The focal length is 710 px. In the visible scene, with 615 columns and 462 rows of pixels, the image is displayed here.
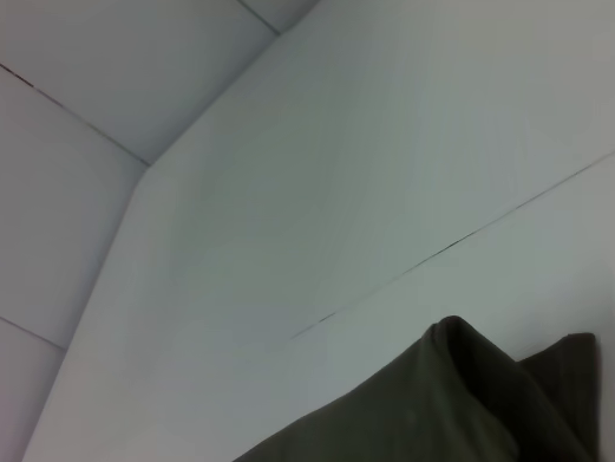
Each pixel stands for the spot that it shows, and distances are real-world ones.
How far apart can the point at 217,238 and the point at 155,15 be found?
43.2cm

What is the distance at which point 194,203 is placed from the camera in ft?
3.040

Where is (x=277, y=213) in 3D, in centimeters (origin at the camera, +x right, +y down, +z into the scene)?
(-2.8, -1.7, 67.9)

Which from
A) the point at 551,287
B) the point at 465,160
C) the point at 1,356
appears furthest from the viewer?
the point at 1,356

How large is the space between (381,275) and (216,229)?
36.4cm

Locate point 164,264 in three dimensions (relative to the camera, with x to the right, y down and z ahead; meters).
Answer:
(-0.176, 0.041, 0.883)

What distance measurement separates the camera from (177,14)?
1.040 m

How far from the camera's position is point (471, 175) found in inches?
17.77

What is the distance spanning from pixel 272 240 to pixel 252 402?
0.180 m

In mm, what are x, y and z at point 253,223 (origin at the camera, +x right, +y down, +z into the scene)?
(-54, -7, 716)

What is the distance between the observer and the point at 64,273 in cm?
109.3

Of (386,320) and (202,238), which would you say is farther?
(202,238)

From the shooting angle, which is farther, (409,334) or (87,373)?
(87,373)

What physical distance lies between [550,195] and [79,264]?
883 millimetres

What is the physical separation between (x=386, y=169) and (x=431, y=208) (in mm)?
91

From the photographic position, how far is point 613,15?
1.407 feet

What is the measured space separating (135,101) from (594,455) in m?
1.024

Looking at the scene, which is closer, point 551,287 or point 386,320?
point 551,287

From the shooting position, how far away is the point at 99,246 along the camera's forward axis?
1.154 m

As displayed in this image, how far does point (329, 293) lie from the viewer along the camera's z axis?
20.19 inches

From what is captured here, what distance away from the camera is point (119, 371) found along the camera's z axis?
0.794 meters

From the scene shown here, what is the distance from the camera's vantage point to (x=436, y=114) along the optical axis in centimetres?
53.5

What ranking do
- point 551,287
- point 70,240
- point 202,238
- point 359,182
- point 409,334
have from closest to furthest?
point 551,287 → point 409,334 → point 359,182 → point 202,238 → point 70,240
